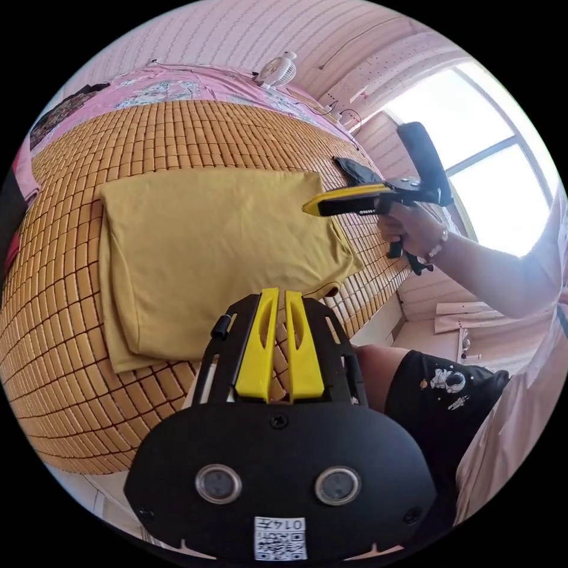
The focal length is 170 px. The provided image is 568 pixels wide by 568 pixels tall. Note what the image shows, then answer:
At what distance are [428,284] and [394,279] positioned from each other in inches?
51.39

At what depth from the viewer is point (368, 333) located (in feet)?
3.942

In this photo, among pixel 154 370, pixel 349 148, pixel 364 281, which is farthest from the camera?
pixel 349 148

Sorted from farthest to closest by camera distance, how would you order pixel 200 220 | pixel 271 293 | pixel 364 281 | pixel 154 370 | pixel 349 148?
pixel 349 148
pixel 364 281
pixel 200 220
pixel 154 370
pixel 271 293

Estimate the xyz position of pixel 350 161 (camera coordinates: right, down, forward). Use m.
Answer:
(0.272, -0.510, 0.558)

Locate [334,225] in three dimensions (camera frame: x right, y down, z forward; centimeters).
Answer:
(12.4, -14.4, 39.1)

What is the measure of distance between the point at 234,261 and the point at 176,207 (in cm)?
13.4

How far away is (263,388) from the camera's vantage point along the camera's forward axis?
2.36 inches

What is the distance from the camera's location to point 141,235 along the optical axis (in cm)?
18.3

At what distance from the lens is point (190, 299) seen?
7.86 inches

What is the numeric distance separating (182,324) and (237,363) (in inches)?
6.28

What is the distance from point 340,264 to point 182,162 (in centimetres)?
39.7

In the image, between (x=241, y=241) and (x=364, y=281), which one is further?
(x=364, y=281)

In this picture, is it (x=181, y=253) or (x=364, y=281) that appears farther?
(x=364, y=281)

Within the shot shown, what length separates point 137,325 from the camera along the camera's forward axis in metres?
0.156

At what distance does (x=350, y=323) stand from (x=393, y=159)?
1742 mm

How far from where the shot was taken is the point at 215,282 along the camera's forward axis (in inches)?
8.76

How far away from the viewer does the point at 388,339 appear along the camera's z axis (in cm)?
133.1

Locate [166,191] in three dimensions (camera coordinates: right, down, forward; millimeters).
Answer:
(-196, -157, 217)

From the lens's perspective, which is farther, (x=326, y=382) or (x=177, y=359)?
(x=177, y=359)

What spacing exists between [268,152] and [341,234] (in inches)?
11.51

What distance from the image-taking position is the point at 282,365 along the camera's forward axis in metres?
0.234

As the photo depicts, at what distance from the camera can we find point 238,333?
83mm
